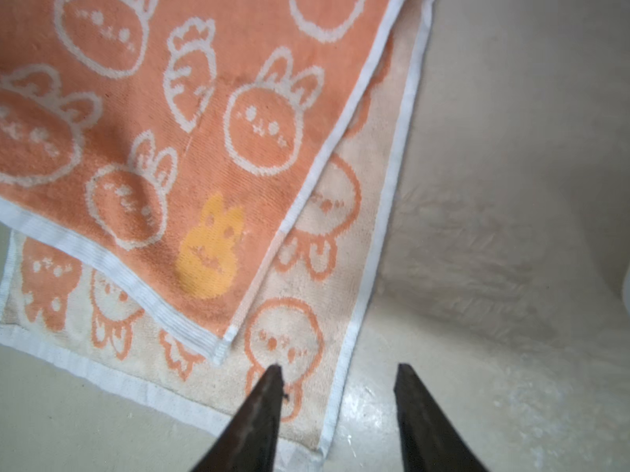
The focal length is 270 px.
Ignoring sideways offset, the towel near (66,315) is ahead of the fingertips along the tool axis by 8 cm.
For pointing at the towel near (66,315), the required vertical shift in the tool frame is down.
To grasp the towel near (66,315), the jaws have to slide left.
